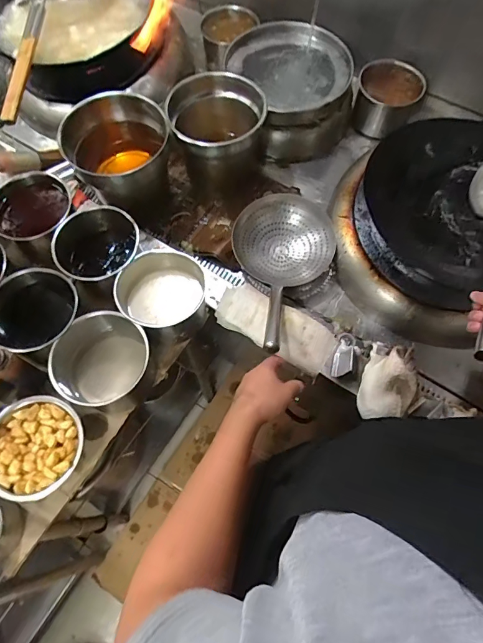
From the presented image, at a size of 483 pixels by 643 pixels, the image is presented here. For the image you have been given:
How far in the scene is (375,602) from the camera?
16.0 centimetres

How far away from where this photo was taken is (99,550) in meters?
1.263

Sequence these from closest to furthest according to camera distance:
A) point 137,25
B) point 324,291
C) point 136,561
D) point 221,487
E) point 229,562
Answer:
point 229,562
point 221,487
point 324,291
point 137,25
point 136,561

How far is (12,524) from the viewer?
669 mm

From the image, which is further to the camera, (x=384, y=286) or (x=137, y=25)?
(x=137, y=25)

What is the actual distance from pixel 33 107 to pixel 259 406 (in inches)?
39.28

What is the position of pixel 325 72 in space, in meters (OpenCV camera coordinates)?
(0.191, -0.569, 0.915)

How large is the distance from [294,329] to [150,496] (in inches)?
32.75

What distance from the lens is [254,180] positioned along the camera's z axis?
0.974 metres

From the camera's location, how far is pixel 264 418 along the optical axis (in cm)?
51.5

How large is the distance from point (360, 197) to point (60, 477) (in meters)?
0.764

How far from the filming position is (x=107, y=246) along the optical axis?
84.6 centimetres

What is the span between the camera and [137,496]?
129.3 cm

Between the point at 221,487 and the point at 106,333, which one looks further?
the point at 106,333

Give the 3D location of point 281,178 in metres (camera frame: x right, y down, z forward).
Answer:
(0.100, -0.357, 1.001)

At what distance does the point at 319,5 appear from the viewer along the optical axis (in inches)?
34.25

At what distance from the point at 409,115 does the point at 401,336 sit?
543mm

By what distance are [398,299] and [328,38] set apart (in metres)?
0.625

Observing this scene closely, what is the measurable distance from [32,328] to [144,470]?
2.248 feet

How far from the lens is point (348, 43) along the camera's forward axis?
36.16 inches

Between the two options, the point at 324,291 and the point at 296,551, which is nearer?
the point at 296,551

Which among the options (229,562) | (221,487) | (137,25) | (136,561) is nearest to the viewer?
(229,562)

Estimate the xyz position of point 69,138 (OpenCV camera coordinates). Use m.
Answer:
(-0.356, -0.378, 0.831)
